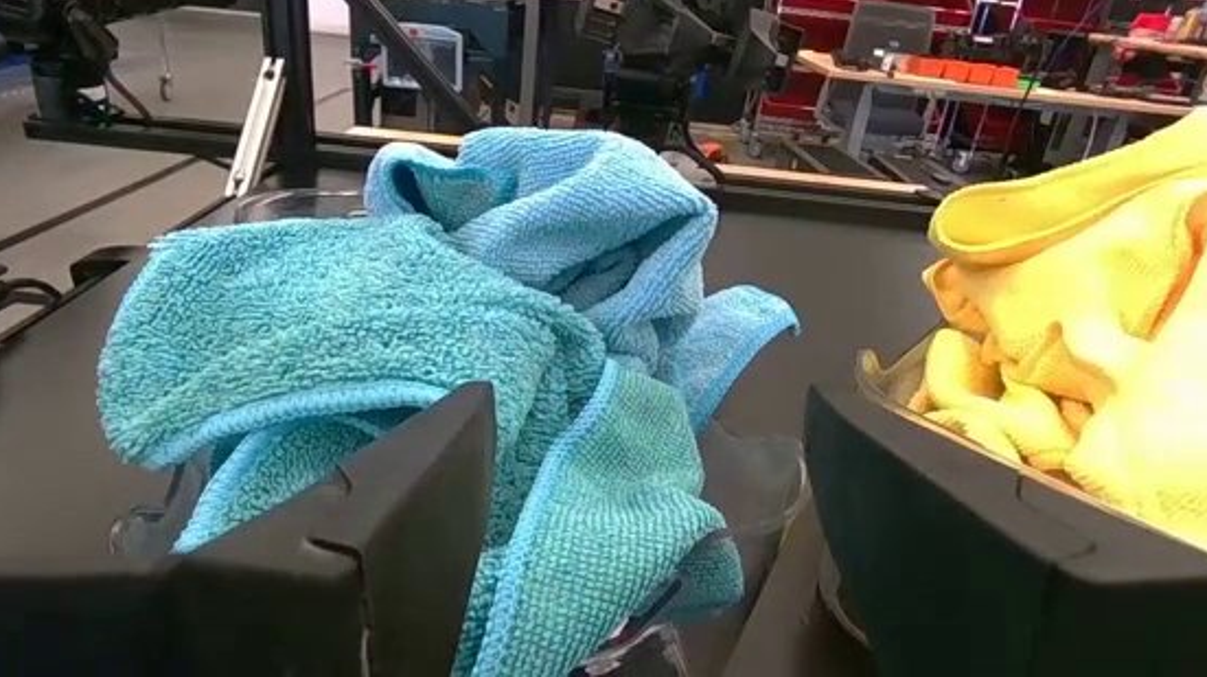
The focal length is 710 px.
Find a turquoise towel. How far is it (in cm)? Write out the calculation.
Location: (305, 325)
Edge pixels: (123, 305), (737, 575)
Size in the image = sqrt((737 - 123)^2 + (575 - 305)^2) = 671 px
Real size ≈ 19.4 cm
Depth = focal length * real size / size in the image = 710 * 19.4 / 671 = 20.5 cm
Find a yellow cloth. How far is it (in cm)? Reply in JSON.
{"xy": [1107, 279], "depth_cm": 26.6}
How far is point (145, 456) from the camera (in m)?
0.191
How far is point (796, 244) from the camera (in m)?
0.668
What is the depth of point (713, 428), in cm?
24.6
